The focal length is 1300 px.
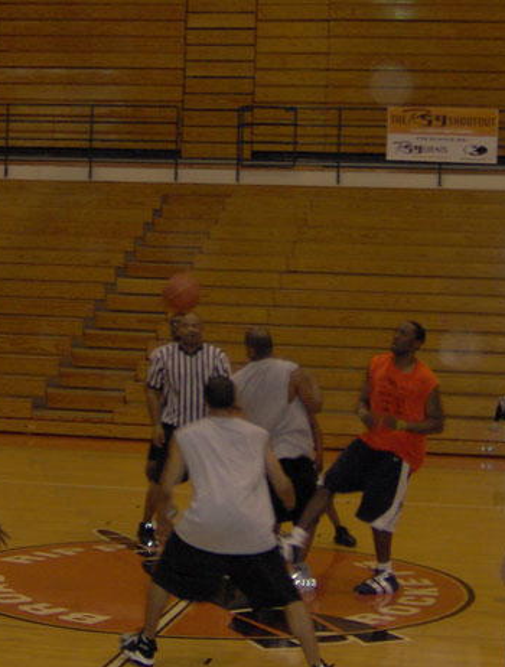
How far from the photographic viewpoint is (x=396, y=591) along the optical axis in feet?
26.9

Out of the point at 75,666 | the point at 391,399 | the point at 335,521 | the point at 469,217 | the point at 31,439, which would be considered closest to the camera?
the point at 75,666

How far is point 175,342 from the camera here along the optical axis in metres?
8.54

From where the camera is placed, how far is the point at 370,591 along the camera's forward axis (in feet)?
26.5

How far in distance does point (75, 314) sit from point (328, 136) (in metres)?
5.64

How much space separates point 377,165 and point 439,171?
948mm

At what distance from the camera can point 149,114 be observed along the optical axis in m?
21.0

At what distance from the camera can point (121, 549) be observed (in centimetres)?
928

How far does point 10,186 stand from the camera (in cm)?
1977

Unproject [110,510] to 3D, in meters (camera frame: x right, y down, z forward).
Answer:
(-1.18, 1.46, 10.84)

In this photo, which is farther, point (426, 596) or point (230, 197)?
point (230, 197)

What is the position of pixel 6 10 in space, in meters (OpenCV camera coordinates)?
(-4.12, -5.40, 21.43)

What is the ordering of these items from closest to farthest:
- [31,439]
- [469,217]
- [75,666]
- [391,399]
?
[75,666], [391,399], [31,439], [469,217]

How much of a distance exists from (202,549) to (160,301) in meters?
11.2

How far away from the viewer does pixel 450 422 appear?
50.6ft

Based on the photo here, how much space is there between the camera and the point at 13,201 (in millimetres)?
19381

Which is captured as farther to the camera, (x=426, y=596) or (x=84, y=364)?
(x=84, y=364)

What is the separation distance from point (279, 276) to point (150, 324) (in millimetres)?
1845

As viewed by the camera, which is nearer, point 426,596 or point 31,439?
point 426,596

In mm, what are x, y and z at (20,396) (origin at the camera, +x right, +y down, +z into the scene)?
(-2861, 770, 16084)

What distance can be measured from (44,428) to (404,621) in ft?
29.0

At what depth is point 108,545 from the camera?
939 cm

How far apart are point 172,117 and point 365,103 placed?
10.2ft
